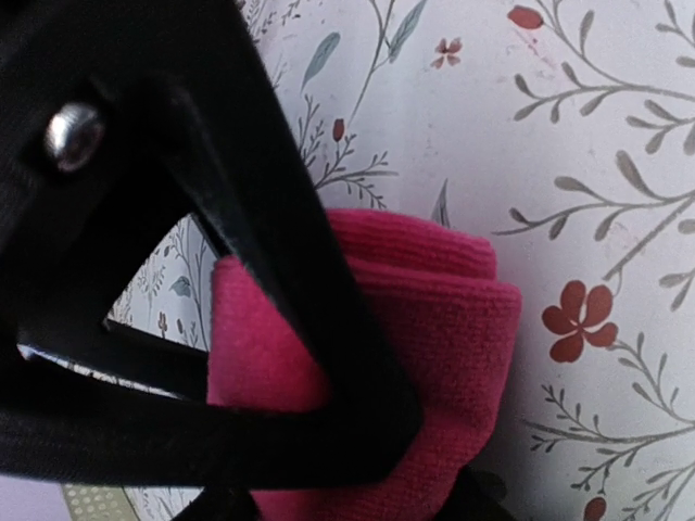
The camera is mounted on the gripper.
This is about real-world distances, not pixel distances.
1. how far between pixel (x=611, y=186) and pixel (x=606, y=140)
11 mm
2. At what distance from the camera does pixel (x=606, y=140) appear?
67 mm
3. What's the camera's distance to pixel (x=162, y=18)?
27 mm
